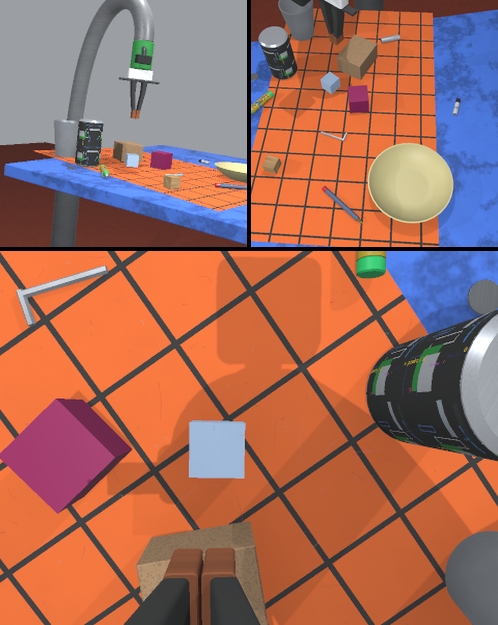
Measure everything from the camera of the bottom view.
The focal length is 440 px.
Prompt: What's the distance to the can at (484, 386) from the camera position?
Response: 16.6 cm

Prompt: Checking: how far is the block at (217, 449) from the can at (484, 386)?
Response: 14.0 cm

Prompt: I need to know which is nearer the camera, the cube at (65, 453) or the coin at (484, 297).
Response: the cube

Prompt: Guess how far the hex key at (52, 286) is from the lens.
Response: 26.7 cm

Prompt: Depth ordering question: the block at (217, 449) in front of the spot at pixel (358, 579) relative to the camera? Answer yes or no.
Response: yes

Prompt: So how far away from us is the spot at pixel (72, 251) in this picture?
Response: 27.1 cm

